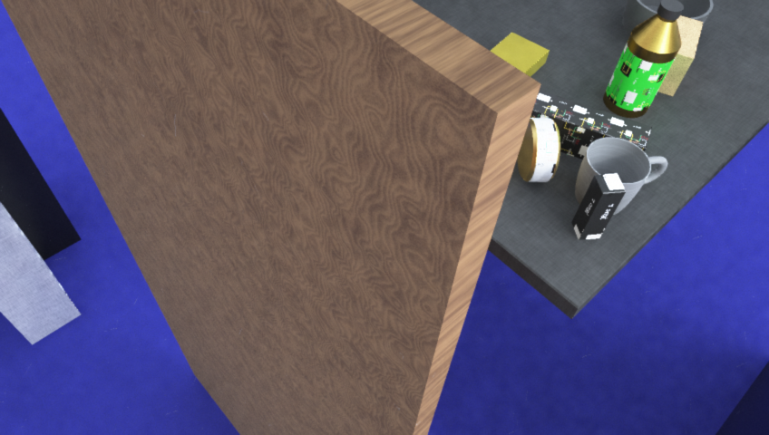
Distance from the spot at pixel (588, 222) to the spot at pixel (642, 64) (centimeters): 26.8 centimeters
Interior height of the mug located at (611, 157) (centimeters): 6.9 centimeters
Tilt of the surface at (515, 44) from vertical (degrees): 90 degrees
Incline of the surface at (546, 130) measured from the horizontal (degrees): 6 degrees
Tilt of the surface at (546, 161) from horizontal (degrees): 64 degrees
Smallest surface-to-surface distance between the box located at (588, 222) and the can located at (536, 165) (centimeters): 5.4 centimeters
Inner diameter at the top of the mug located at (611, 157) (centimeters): 7.8 centimeters
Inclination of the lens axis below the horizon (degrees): 53 degrees
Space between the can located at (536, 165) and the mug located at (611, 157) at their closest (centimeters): 3.1 centimeters
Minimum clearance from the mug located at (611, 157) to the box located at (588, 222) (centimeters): 0.6 centimeters
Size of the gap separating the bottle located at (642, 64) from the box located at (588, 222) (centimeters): 22.2 centimeters
